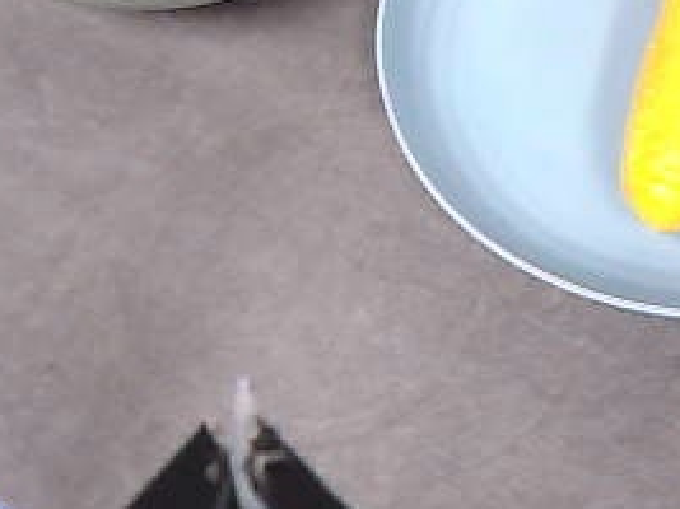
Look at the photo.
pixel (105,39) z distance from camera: 44 centimeters
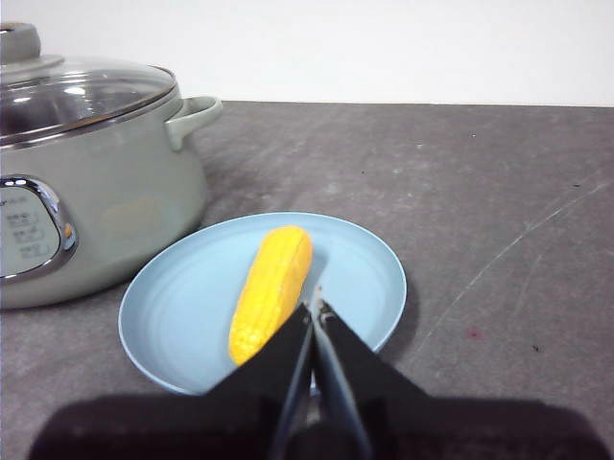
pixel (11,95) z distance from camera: 35 centimeters
